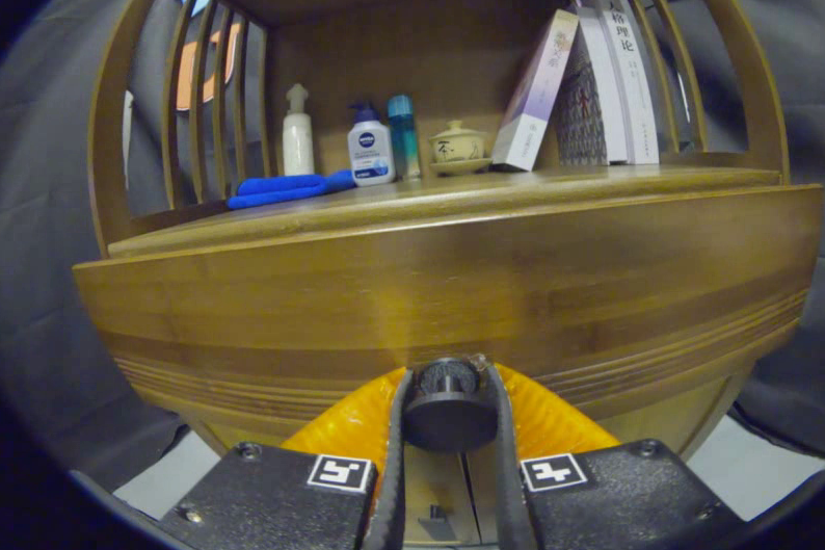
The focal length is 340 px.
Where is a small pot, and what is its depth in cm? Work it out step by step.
Pixel: (457, 146)
Opposite edges: (431, 143), (483, 138)
Size in the image = √((483 − 431)² + (143 − 138)²) = 52 px
Actual size ≈ 6.6 cm
Distance from the camera = focal length × actual size / size in the image = 340 × 6.6 / 52 = 43.2 cm
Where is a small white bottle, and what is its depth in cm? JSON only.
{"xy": [300, 163], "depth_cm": 42.4}
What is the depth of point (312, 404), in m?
0.15
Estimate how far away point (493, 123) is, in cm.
47.0
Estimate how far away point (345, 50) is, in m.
0.43
